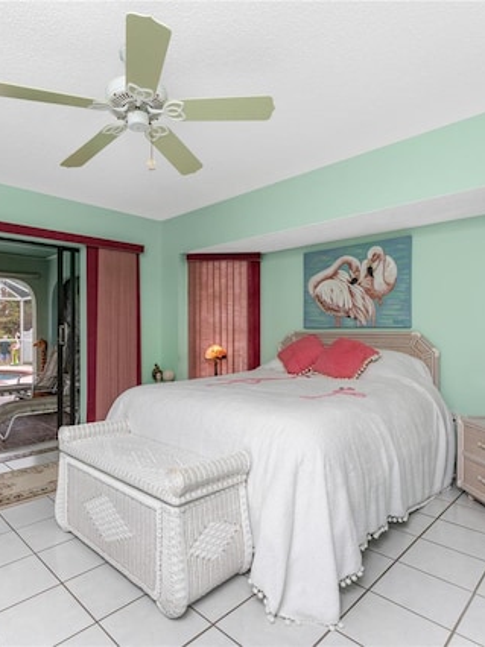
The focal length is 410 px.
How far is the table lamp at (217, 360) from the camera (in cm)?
487.9
